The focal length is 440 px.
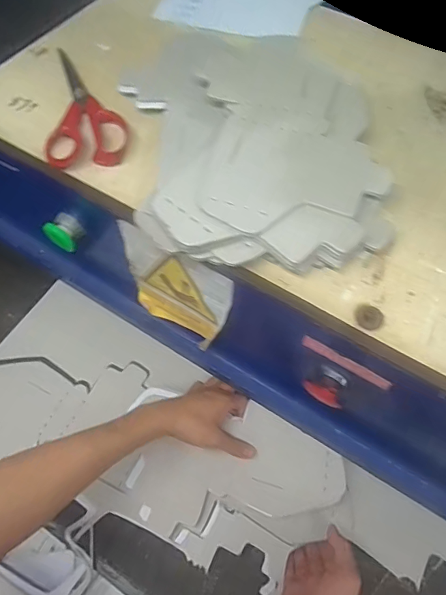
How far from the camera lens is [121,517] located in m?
0.573

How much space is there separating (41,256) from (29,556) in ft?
1.285

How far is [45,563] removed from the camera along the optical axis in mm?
564

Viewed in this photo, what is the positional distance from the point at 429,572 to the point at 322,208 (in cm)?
47.8

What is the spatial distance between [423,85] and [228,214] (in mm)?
316

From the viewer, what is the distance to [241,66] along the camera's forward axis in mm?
486

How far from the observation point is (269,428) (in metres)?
0.595

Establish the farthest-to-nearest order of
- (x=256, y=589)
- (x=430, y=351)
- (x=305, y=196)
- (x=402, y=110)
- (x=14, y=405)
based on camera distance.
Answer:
(x=14, y=405)
(x=256, y=589)
(x=402, y=110)
(x=305, y=196)
(x=430, y=351)

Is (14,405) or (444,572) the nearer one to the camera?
(444,572)

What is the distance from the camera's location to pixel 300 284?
384 millimetres

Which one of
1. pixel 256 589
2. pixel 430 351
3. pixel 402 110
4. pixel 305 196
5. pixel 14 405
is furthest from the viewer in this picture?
pixel 14 405

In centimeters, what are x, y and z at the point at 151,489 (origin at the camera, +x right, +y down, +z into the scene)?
(-9.3, 25.2, 58.1)

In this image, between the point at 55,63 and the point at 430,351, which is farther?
the point at 55,63

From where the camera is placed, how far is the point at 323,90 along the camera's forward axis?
1.539 feet

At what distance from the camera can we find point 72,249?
495 millimetres

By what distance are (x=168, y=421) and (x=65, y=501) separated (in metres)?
0.133

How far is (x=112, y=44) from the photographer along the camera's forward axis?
54.9cm

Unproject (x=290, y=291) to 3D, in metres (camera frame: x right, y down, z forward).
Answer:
(0.059, -0.005, 0.384)

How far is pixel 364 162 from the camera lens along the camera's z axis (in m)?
0.414

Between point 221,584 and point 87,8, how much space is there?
29.62 inches

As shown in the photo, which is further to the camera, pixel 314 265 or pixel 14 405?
pixel 14 405

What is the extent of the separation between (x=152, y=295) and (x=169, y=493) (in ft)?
0.864

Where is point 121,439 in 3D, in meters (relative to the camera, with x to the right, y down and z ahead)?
(-0.111, 0.154, 0.481)
